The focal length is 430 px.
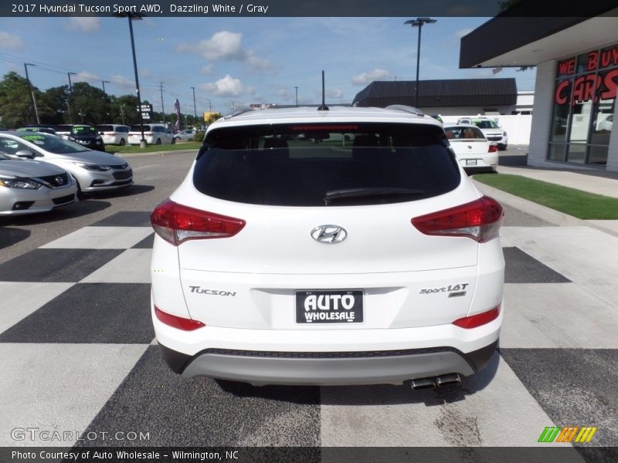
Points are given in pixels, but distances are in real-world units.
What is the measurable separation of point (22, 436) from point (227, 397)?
113 centimetres

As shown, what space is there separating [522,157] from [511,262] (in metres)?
19.2

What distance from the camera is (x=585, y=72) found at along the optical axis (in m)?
14.7

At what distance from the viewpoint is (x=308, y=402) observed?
2.66 m

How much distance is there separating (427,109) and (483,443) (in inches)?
2098

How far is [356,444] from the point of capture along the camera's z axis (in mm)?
2311

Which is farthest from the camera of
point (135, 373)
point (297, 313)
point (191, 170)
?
point (135, 373)

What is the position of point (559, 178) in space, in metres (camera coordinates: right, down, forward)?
(7.05, -1.49, 12.05)

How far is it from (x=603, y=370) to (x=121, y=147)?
3634 centimetres

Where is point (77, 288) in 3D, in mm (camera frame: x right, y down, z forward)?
(-2445, 608, 4527)

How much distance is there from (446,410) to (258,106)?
117 inches

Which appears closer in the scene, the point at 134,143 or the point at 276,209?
the point at 276,209

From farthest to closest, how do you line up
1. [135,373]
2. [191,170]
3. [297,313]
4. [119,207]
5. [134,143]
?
[134,143] > [119,207] > [135,373] > [191,170] > [297,313]

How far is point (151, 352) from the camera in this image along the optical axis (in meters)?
3.25

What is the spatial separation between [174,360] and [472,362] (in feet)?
5.07

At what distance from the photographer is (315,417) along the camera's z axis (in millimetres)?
2523

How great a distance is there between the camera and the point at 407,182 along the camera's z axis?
2.19m

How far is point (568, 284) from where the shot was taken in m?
4.56

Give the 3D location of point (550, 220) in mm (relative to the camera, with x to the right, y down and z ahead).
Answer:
(4128, -192, 7324)

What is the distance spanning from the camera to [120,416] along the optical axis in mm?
2527

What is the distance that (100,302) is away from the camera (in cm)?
415

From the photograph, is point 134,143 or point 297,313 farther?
point 134,143
